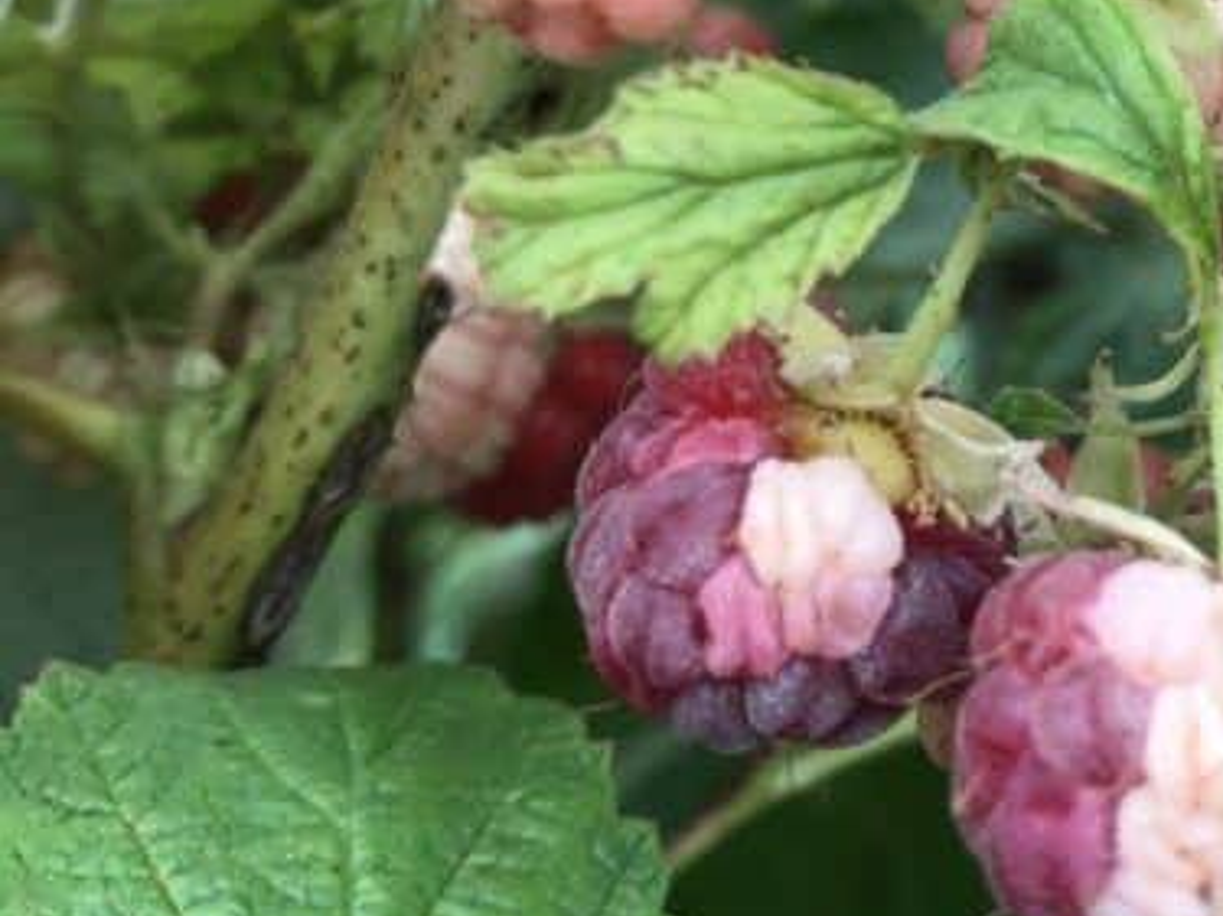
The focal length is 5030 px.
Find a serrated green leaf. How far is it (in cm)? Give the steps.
Position in the image: (696, 200)
Edge pixels: (481, 249), (911, 151)
Apparent span = sqrt((911 - 481)^2 + (249 - 151)^2) = 441 px
Physical span ≈ 1.7 cm
Depth = focal length * physical span / apparent span = 5030 * 1.7 / 441 = 19.4 cm
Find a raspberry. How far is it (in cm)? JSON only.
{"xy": [1195, 774], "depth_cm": 18.3}
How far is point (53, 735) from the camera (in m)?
0.23
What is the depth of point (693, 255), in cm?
19.6
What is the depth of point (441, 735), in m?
0.23
